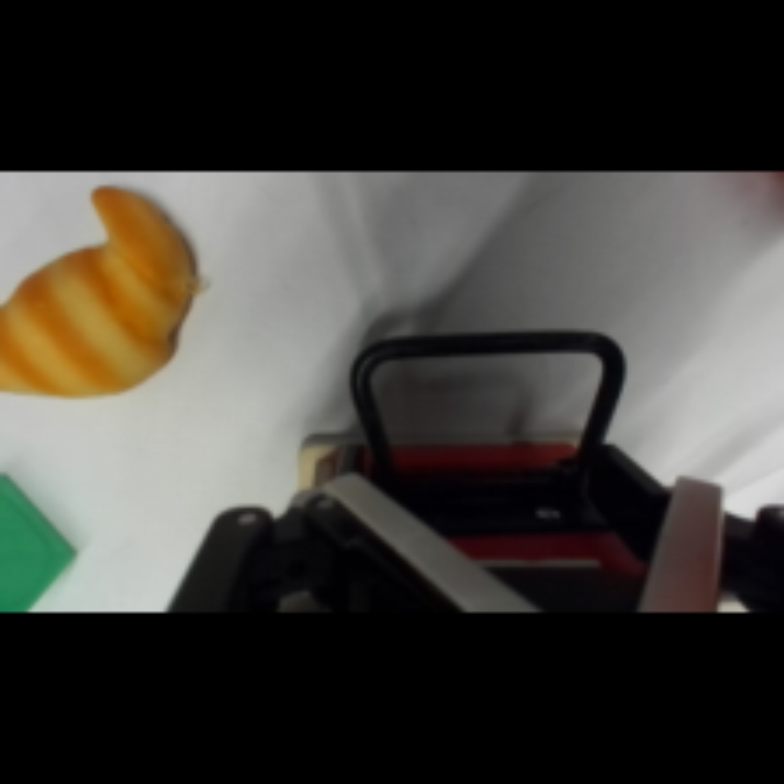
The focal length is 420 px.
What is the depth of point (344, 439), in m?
0.212
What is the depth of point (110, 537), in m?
0.226
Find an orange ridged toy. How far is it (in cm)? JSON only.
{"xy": [96, 299], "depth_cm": 16.2}
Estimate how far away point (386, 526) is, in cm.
9.3
